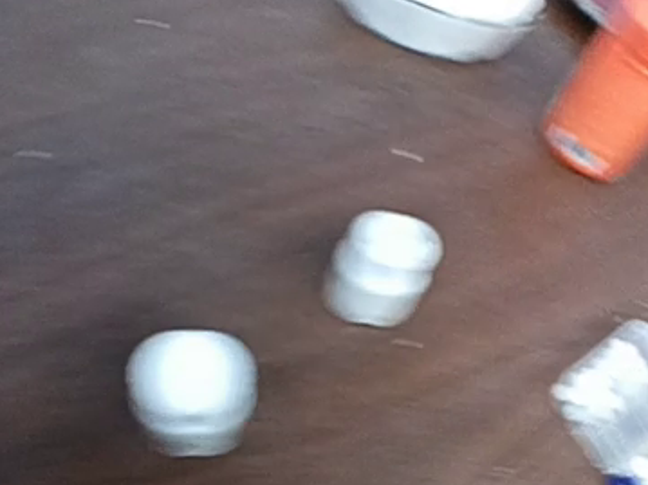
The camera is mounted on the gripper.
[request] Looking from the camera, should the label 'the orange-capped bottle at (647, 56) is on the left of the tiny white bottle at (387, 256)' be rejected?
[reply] yes
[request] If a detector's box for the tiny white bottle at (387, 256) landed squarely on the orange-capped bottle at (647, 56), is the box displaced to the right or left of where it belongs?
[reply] right
